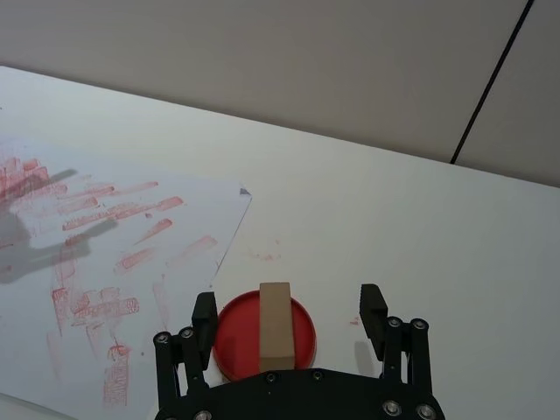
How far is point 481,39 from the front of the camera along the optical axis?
28.2cm

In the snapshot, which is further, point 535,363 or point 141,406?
point 535,363

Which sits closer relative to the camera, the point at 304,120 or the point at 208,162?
the point at 208,162

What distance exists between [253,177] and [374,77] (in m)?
0.153

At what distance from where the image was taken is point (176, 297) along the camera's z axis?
9.77 inches

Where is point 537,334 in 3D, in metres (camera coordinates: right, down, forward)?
(0.178, 0.086, 0.236)

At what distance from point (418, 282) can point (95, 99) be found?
420 millimetres

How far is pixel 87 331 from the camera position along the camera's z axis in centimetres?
22.8

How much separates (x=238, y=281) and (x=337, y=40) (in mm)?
239

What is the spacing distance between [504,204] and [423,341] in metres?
0.224

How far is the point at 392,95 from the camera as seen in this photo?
339mm

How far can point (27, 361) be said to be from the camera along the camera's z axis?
0.214m

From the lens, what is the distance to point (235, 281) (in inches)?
10.16

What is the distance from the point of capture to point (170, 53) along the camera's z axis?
0.396 meters

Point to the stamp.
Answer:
(276, 325)

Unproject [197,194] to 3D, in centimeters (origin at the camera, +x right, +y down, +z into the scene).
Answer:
(-7.6, -1.4, 31.8)

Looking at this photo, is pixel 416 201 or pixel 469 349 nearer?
pixel 469 349

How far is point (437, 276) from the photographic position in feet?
0.859
